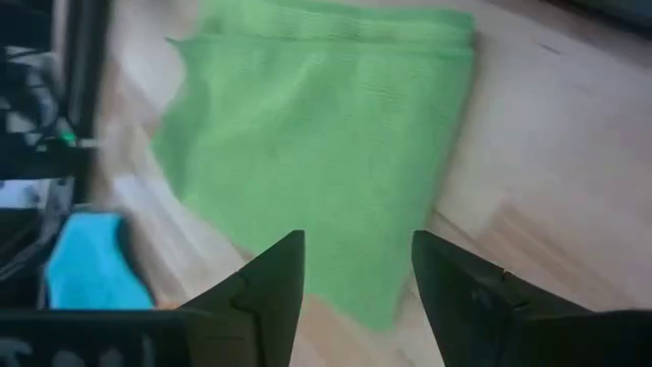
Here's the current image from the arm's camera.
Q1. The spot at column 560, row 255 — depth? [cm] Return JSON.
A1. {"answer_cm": 13.2}

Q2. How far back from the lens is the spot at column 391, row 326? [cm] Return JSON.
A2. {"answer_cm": 18.4}

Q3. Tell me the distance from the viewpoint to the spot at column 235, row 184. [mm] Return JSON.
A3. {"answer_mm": 223}

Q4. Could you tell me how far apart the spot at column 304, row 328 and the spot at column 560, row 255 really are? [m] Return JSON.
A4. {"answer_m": 0.162}

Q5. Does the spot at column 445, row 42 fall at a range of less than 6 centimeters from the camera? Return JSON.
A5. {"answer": false}

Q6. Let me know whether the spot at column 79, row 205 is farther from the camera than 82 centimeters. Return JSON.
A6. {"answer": false}

